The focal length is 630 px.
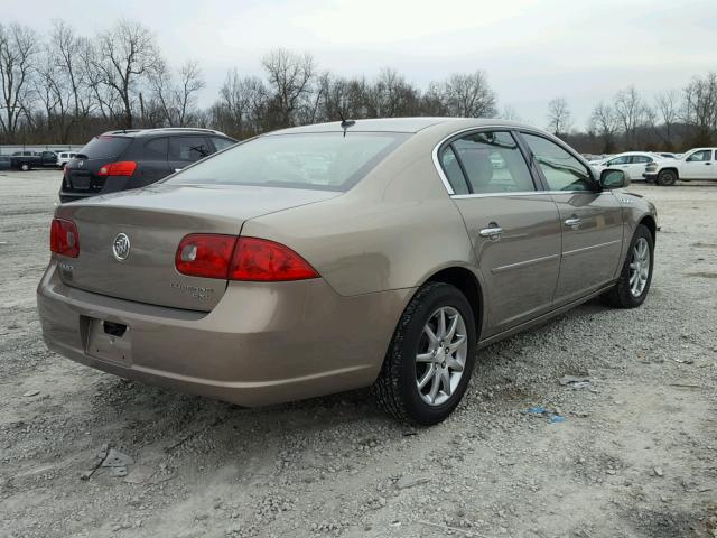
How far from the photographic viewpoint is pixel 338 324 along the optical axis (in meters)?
2.55

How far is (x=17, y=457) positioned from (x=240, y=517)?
1.18m

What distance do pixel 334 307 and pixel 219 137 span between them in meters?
7.75

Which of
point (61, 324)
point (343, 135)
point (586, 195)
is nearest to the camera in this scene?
point (61, 324)

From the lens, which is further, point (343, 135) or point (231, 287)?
point (343, 135)

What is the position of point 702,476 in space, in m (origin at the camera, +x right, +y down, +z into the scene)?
(1.41, 0.85, 2.58)

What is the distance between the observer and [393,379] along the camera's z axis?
2844 millimetres

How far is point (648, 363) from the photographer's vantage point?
3.94 metres

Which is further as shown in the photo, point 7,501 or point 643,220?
point 643,220

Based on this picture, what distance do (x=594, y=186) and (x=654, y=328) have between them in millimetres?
1147

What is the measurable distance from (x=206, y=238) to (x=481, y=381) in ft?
6.43

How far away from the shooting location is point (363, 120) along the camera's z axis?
384 centimetres

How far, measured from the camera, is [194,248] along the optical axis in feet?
8.05

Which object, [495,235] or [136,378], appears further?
[495,235]

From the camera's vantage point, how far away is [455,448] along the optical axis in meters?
2.87

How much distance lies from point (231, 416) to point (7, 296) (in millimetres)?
3569

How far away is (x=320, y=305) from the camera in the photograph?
2480 millimetres

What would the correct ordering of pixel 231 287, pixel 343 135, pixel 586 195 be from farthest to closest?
pixel 586 195, pixel 343 135, pixel 231 287

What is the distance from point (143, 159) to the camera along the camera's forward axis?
8.27m

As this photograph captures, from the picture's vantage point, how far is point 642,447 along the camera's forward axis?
285 cm

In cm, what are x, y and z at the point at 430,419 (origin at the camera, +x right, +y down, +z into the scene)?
(35, 72, 302)

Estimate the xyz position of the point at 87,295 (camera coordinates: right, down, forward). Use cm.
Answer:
(-121, 12, 282)

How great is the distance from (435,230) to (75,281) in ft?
5.51
